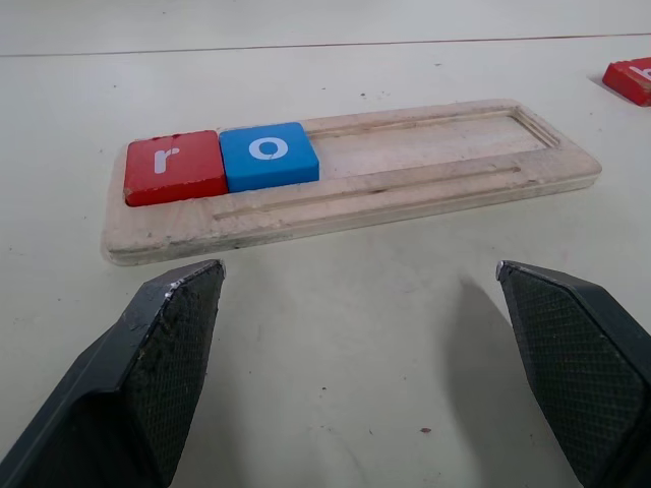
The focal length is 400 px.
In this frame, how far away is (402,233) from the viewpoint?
0.13 m

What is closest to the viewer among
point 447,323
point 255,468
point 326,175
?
point 255,468

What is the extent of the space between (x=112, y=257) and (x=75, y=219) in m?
0.03

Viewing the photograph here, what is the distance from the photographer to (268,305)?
0.359 ft

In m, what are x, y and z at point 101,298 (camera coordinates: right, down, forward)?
(-0.061, 0.014, 0.109)

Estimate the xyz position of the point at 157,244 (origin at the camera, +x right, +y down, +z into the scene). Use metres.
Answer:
(-0.048, -0.001, 0.114)

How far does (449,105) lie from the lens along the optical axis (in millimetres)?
178

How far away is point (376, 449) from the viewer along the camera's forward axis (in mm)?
86

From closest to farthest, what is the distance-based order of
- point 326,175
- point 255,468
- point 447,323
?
1. point 255,468
2. point 447,323
3. point 326,175

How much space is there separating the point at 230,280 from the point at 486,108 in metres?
0.14

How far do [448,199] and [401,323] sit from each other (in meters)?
0.05

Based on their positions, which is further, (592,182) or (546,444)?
(592,182)

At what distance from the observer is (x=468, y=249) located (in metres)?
0.13

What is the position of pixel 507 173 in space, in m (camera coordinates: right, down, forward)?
(0.064, -0.026, 0.141)

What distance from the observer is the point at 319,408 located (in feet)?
0.30

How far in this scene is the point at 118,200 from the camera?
124 millimetres

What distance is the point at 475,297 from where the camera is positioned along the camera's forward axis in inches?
4.45

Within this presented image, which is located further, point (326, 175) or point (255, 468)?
point (326, 175)

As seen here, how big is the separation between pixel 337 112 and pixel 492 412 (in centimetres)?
13.6

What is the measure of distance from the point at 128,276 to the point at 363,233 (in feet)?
0.23

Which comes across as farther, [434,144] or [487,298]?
[434,144]

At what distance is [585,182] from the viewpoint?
147 mm

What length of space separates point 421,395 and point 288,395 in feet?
0.10
